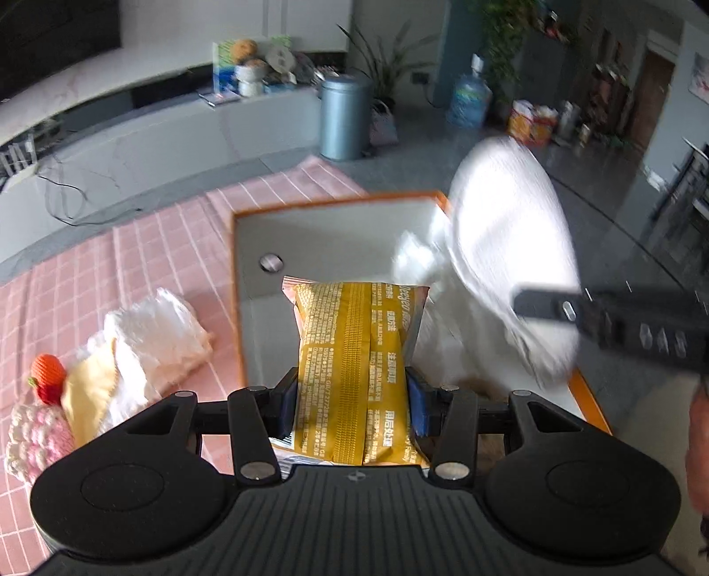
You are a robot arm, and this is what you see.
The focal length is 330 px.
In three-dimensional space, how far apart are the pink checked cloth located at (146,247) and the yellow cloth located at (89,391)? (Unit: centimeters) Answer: About 23.3 cm.
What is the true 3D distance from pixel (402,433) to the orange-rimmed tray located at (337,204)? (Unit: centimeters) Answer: Around 23.4 cm.
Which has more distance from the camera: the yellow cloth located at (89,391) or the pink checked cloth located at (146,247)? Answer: The more distant is the pink checked cloth.
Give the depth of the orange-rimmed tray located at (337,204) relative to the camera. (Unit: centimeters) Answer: Its depth is about 30.2 cm.
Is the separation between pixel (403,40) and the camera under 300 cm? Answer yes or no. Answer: yes
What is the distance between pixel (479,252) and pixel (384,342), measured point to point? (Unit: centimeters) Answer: I get 8.1 cm.
